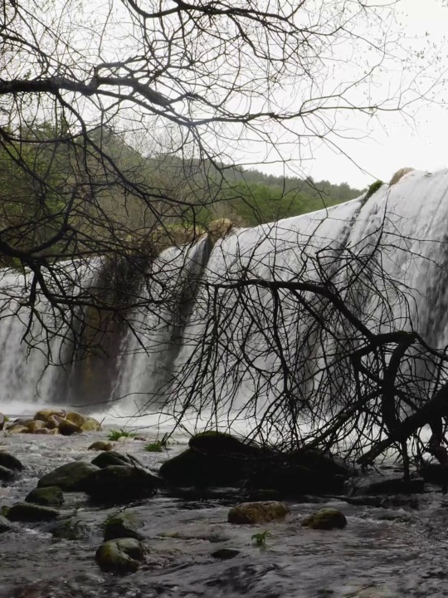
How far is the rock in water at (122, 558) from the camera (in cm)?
451.6
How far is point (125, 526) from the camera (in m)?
5.188
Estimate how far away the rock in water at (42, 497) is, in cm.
632.0
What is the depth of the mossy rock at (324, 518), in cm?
543.0
